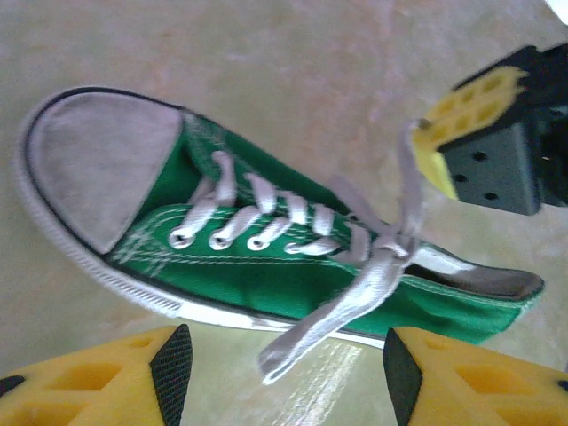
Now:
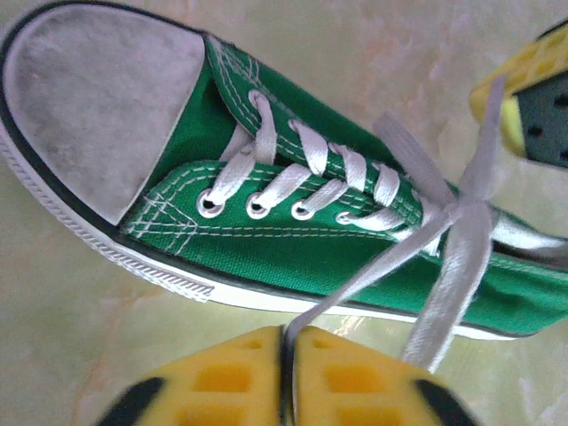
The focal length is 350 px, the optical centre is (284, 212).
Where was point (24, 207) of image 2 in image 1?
[35, 253]
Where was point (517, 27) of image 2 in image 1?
[445, 71]
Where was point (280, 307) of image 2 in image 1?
[243, 319]
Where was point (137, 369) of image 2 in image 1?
hidden
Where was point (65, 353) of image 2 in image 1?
hidden
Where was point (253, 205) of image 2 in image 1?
[215, 238]
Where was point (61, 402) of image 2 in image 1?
hidden
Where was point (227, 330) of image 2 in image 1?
[203, 343]
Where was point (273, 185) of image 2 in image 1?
[231, 223]
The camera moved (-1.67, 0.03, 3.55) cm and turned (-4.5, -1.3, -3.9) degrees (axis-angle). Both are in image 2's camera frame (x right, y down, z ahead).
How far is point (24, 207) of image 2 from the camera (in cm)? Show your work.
In image 1: (35, 253)
Lens distortion: small
Without the rotation = (35, 253) rotated by (4.5, 1.3, 3.9) degrees = (47, 209)
Shift in x = 47 − 24 = 23 px
Pixels from centre = 47 − 284 = -237 px
Depth = (focal length × move right − pixels from centre × move ahead) / shift = (350 × (-1.67) − (-237) × 3.55) / 23 = (-584.5 − (-841.35)) / 23 = 256.85 / 23 = 11.2 cm
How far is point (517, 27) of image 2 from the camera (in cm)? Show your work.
In image 1: (445, 71)
Lens distortion: small
Without the rotation = (445, 71) rotated by (4.5, 1.3, 3.9) degrees = (471, 48)
Shift in x = 471 − 517 = -46 px
Pixels from centre = 471 − 284 = 187 px
Depth = (focal length × move right − pixels from centre × move ahead) / shift = (350 × (-1.67) − 187 × 3.55) / (-46) = (-584.5 − 663.85) / (-46) = -1248.35 / (-46) = 27.1 cm
